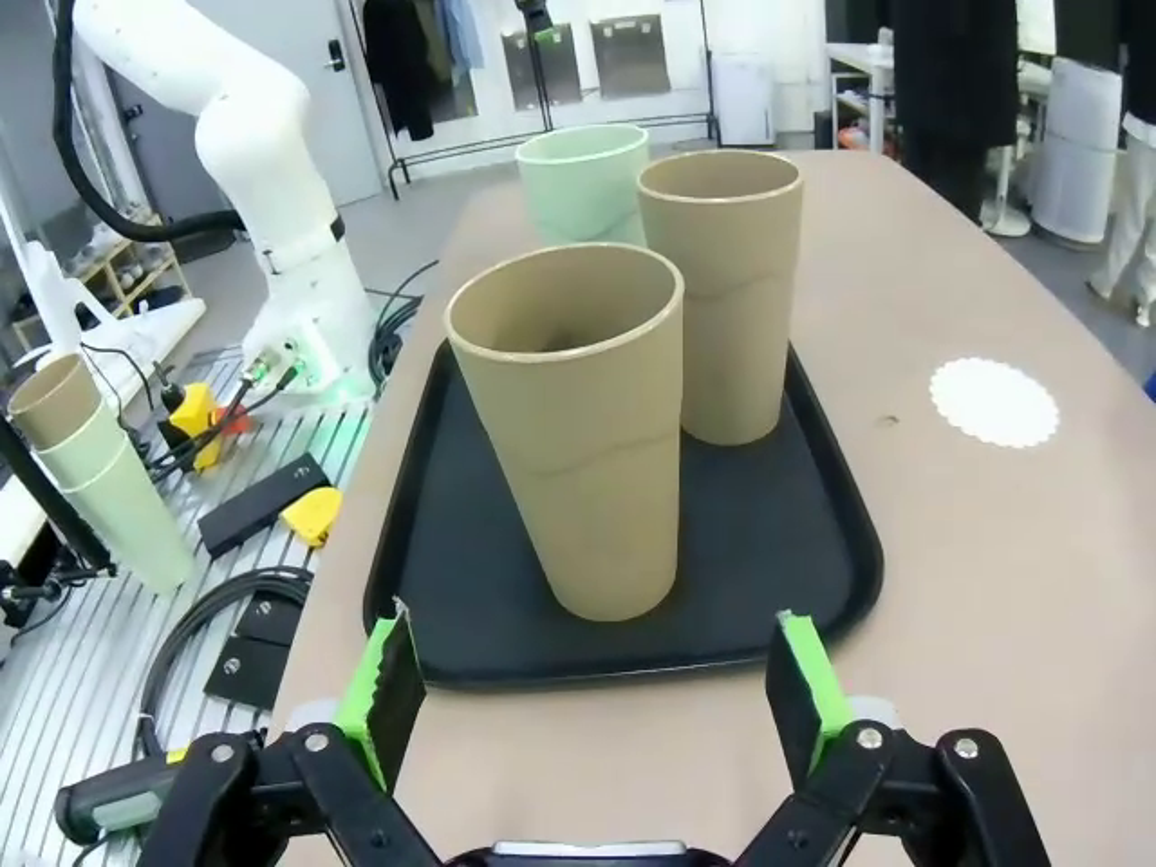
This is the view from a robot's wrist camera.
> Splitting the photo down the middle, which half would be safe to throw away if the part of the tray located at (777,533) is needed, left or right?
left
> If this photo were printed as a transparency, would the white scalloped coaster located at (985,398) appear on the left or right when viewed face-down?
left
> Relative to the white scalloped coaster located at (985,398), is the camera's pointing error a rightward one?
no
